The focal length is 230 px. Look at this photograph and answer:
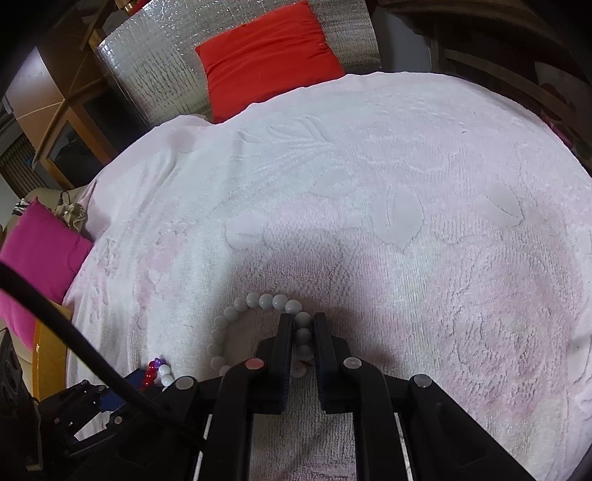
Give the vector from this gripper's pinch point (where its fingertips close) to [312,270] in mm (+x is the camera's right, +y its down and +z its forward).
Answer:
(7, -31, 10)

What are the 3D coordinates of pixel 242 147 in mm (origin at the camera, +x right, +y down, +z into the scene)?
(-79, -156, 278)

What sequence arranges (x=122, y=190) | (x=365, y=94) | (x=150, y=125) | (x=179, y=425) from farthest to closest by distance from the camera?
1. (x=150, y=125)
2. (x=122, y=190)
3. (x=365, y=94)
4. (x=179, y=425)

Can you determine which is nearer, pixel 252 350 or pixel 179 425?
pixel 179 425

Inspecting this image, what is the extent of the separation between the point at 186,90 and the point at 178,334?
2.984ft

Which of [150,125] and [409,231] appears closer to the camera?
[409,231]

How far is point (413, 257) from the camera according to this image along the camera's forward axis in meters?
0.124

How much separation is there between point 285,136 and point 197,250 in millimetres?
175

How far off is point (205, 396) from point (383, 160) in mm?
201

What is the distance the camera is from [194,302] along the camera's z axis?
0.520 feet

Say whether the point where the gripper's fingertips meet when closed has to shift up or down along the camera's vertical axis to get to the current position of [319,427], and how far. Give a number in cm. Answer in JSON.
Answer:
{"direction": "down", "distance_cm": 4.6}

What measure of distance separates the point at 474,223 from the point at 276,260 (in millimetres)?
141

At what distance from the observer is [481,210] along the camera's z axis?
12.3 cm

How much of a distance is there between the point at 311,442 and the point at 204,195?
24.9 cm

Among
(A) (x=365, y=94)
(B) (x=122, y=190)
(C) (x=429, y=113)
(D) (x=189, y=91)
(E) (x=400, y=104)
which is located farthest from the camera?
(D) (x=189, y=91)

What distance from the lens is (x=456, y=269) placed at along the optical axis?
0.111 metres

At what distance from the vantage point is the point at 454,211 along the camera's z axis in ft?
0.426

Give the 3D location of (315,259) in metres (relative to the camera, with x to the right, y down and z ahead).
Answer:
(0.010, -0.001, 0.142)

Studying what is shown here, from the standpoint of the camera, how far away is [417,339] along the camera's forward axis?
0.328 feet

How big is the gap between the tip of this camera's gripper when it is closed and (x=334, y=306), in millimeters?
22

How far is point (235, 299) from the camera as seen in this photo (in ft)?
0.481

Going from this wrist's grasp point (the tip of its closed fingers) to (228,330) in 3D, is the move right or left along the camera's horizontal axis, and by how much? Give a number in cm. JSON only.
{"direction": "left", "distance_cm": 4.7}

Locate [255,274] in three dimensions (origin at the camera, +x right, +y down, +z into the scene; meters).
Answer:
(-0.030, 0.009, 0.151)

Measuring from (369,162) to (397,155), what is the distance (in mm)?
28

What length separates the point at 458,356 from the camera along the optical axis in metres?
0.088

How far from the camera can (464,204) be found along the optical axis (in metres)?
0.130

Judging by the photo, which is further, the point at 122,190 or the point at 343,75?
the point at 343,75
